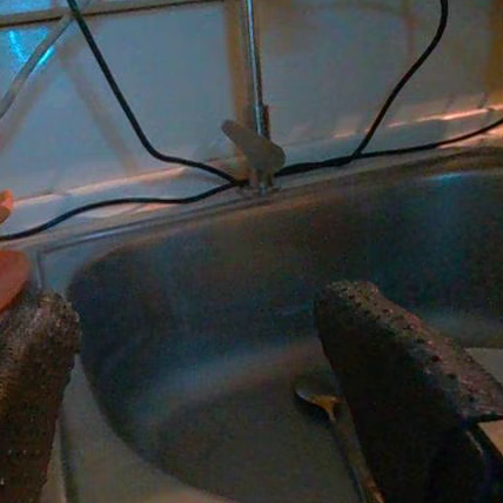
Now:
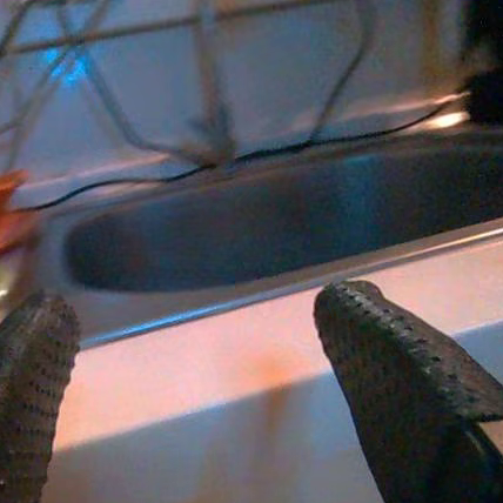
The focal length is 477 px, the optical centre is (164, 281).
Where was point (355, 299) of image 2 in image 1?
on the gripper
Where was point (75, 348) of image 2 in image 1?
on the gripper
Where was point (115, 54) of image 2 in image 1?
[125, 36]
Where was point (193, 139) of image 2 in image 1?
[219, 149]
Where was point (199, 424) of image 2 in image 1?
out of view
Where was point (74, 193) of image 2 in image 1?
[66, 216]
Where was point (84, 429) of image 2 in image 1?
out of view
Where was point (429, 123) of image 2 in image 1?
[496, 135]
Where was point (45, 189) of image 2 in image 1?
[28, 211]
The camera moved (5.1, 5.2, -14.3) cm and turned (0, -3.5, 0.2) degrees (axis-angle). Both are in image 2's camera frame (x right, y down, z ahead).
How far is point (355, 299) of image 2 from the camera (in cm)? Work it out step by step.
Same point in image 1: it moves with the camera, so can't triangulate
Depth by eye ≈ 9.3 cm
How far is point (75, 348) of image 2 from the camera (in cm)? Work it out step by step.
Same point in image 1: it moves with the camera, so can't triangulate
Depth by eye ≈ 10.7 cm
